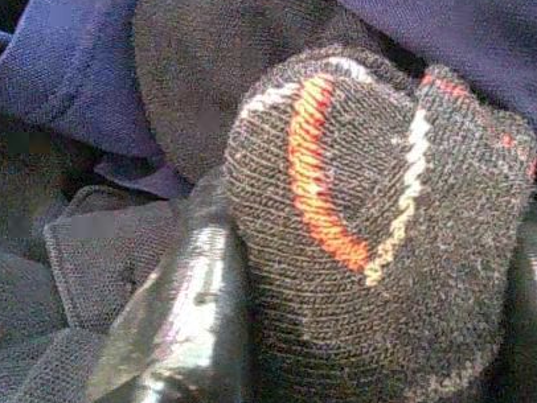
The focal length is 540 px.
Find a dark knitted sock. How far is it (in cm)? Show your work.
Position in the image: (378, 186)
Edge pixels: (248, 245), (503, 293)
Size in pixels = sqrt((503 - 248)**2 + (293 - 245)**2) = 259 px
Physical size ~ 3.2 cm
Depth = focal length * physical size / size in pixels = 540 * 3.2 / 259 = 6.7 cm
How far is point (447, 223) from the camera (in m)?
0.07
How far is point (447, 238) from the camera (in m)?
0.06
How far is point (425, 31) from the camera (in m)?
0.09
